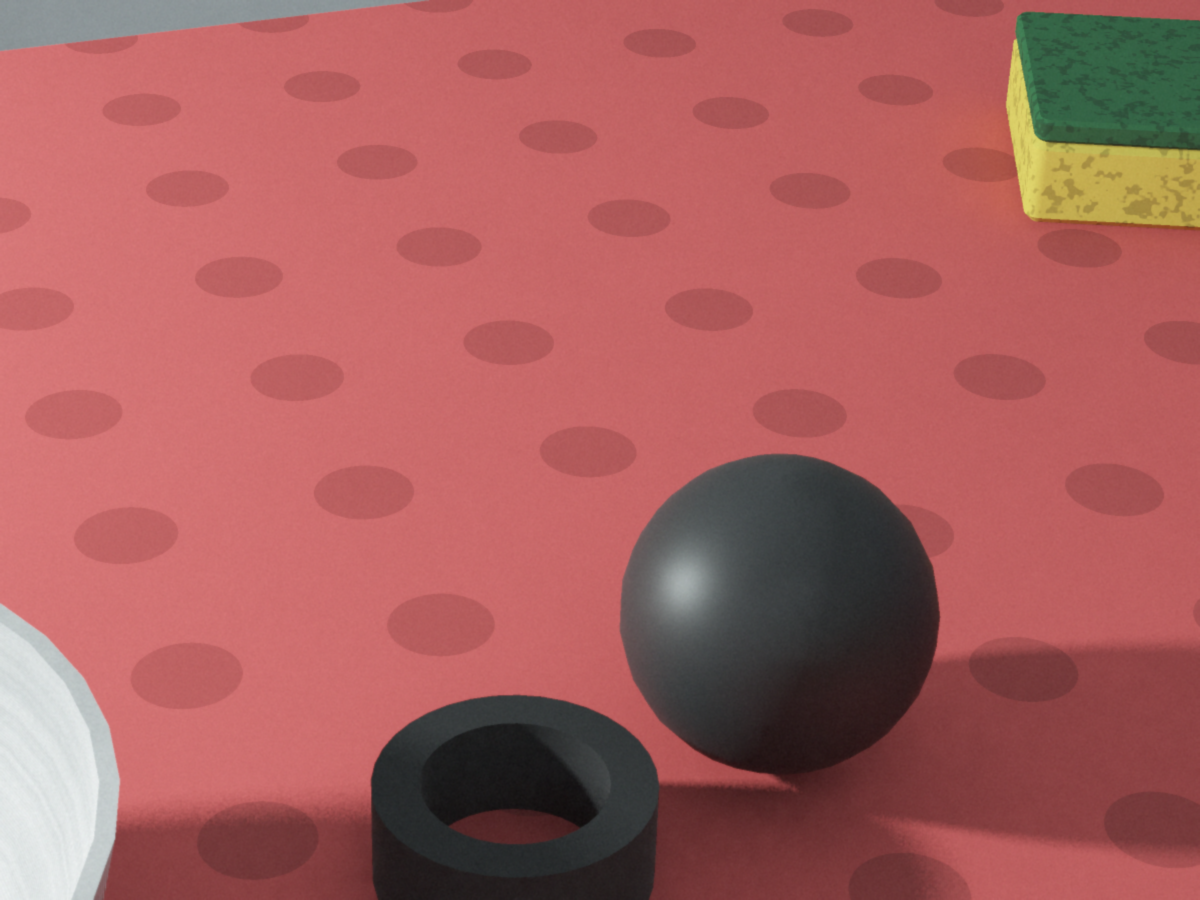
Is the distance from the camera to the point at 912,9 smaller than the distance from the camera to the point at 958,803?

No.

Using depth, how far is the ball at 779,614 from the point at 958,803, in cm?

5.7 centimetres.

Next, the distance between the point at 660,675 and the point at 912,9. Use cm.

38.2 centimetres.

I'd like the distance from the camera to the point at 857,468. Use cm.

56.7 centimetres.

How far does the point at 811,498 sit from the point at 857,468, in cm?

11.7 centimetres.

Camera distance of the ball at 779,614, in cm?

44.2 centimetres.

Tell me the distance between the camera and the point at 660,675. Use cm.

45.5 centimetres.

